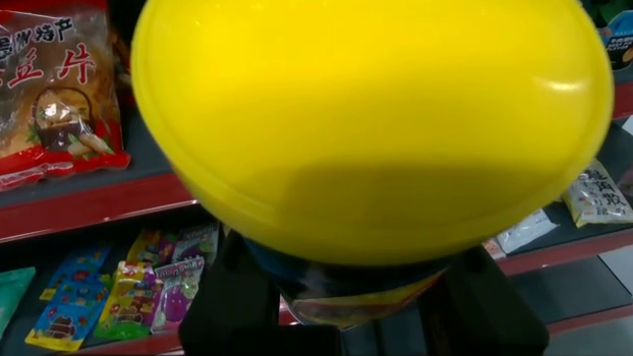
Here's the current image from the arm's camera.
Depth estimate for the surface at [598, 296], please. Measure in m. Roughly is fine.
1.00
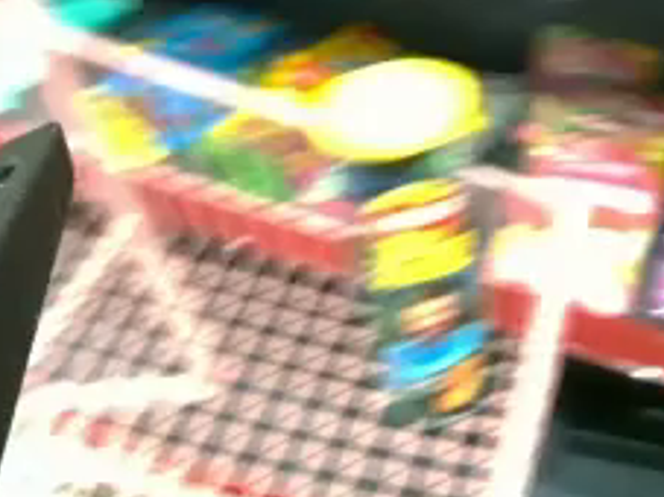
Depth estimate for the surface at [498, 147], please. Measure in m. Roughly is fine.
0.86
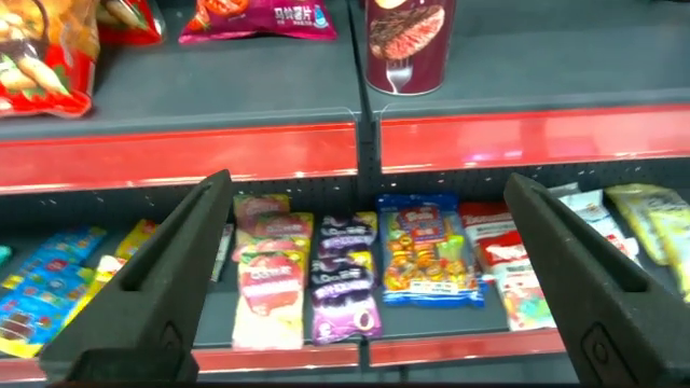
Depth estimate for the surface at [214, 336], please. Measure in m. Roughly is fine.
0.57
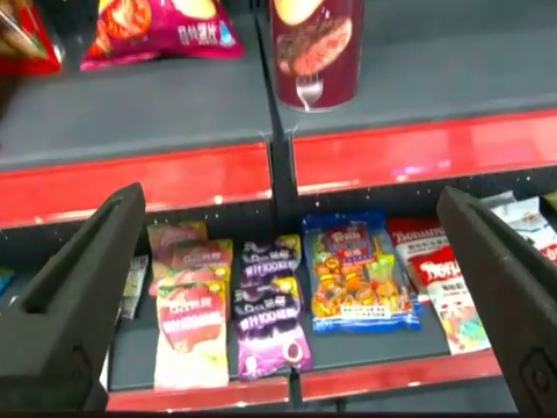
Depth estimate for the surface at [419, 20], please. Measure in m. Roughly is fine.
0.41
